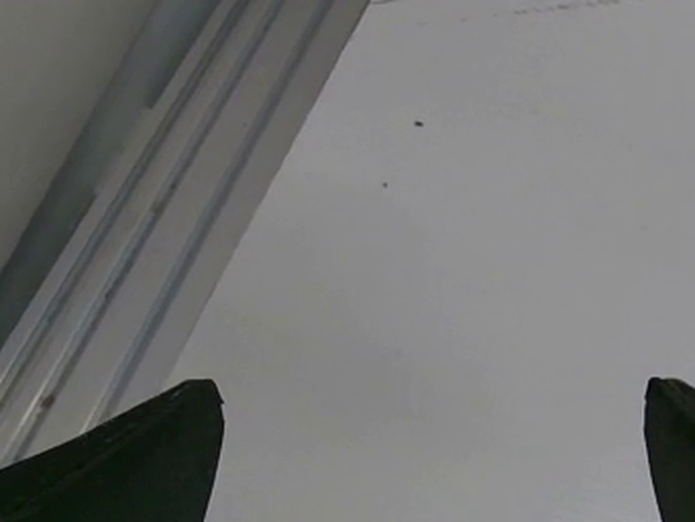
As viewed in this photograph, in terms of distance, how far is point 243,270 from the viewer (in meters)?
0.43

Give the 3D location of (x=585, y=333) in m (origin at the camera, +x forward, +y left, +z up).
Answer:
(0.398, -0.123, -0.037)

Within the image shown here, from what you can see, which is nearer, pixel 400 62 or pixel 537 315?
pixel 537 315

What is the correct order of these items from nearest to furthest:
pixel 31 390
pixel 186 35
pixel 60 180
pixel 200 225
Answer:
pixel 31 390 → pixel 200 225 → pixel 60 180 → pixel 186 35

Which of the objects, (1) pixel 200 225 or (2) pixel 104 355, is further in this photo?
(1) pixel 200 225

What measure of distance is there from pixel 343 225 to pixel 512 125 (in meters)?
0.12

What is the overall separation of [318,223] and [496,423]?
0.15 metres

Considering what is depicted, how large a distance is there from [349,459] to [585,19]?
322mm

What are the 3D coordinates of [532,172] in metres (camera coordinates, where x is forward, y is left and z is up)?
(0.451, -0.106, 0.051)

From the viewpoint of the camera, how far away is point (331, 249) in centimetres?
43.2

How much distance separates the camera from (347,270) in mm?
425

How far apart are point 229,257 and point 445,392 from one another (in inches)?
5.57

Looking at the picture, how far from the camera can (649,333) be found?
15.59 inches

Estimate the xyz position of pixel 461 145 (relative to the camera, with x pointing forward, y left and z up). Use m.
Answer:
(0.462, -0.067, 0.066)

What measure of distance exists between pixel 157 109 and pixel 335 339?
8.83 inches

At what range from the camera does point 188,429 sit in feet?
0.45

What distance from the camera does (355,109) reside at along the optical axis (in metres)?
0.48

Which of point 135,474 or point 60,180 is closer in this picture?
point 135,474

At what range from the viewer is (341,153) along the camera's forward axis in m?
0.46

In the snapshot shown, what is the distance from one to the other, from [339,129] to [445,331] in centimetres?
14.2

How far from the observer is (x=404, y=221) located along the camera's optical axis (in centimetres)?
43.8

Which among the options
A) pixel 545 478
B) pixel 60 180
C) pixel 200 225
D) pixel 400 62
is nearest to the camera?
pixel 545 478

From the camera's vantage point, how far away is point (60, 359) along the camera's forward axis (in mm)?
437
